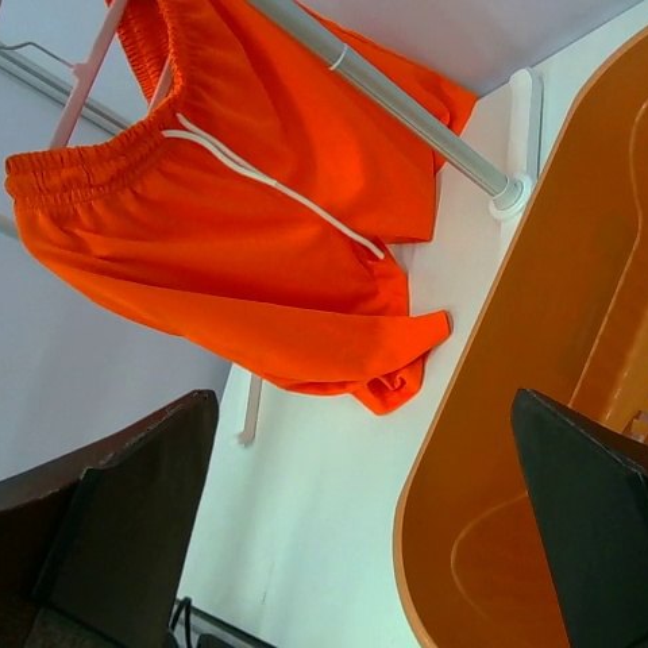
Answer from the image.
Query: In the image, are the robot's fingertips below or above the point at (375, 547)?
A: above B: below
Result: A
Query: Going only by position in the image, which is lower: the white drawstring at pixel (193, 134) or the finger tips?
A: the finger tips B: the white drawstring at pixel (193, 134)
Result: A
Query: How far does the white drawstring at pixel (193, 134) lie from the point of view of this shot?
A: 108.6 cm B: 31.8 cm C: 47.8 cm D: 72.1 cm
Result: C
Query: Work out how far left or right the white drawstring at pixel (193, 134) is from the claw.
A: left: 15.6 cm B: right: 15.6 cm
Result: A
